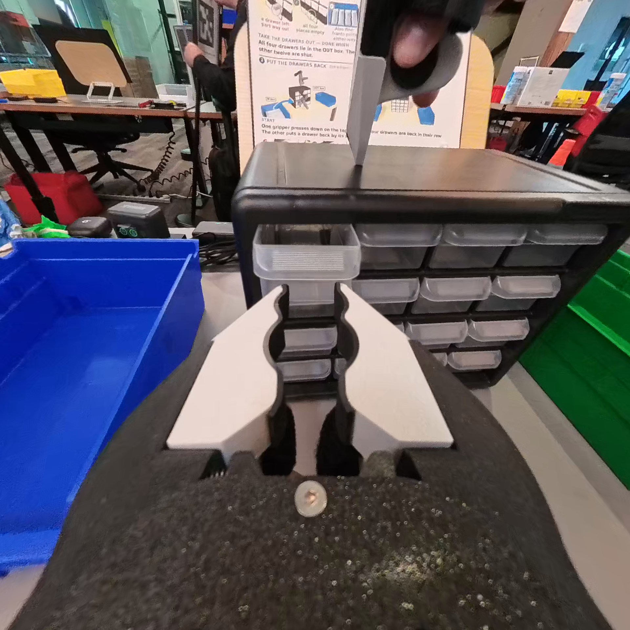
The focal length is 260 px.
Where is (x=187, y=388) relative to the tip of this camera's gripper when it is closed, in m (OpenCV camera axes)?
(-0.037, 0.036, -0.076)

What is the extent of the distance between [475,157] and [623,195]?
0.359ft

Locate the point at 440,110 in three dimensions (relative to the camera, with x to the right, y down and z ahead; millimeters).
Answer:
(171, -277, 358)

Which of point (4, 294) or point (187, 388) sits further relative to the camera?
point (4, 294)

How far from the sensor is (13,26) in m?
3.713

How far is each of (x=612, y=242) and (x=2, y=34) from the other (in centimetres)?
685.9

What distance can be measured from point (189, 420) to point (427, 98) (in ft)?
0.766

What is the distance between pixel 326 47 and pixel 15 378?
52.8 cm

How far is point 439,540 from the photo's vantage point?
45 mm

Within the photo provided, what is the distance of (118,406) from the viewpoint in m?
0.169

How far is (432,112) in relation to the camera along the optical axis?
0.358m

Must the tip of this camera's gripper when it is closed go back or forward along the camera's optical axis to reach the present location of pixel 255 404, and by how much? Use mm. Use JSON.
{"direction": "back", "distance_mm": 81}

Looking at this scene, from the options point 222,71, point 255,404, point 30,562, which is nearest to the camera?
point 255,404

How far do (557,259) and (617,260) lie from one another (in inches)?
12.63

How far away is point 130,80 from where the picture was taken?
1.903 m

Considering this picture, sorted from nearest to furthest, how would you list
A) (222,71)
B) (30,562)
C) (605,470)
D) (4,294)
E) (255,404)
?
(255,404) < (30,562) < (605,470) < (4,294) < (222,71)

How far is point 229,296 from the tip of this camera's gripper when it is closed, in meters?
0.296

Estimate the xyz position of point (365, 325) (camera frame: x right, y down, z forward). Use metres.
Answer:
(0.020, 0.004, 0.104)

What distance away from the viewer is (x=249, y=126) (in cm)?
33.7

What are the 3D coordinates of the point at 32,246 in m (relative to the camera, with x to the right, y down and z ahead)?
(-0.337, -0.082, 0.316)

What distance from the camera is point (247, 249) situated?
15.8 centimetres

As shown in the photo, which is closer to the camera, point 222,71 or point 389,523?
point 389,523

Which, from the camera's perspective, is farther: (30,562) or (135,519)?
(30,562)

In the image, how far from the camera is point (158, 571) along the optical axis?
41 mm

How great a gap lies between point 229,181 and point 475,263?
1.993m

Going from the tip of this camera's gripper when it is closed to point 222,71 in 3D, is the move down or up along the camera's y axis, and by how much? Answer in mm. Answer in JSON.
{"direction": "up", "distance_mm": 1080}

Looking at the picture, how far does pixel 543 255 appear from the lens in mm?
200
